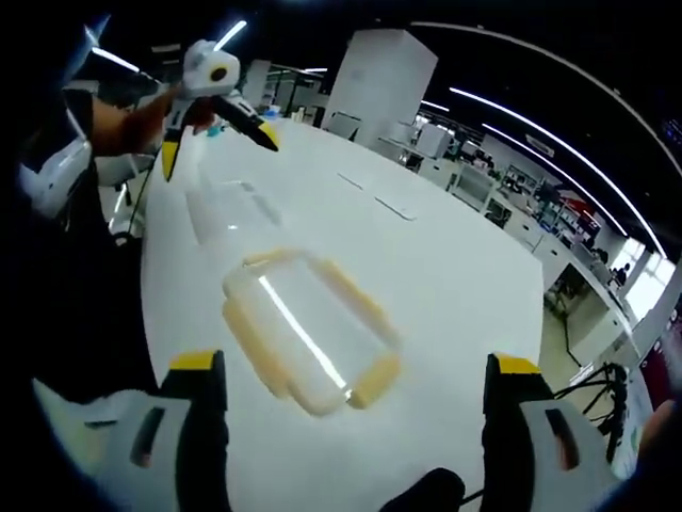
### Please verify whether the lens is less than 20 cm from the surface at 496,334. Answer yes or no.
No.

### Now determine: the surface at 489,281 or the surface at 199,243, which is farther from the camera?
The surface at 489,281.

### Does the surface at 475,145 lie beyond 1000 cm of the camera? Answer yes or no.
No.

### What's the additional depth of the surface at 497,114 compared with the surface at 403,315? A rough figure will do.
351 cm.

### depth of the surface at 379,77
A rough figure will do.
243 cm.

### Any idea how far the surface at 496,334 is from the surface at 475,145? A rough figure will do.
654 cm.

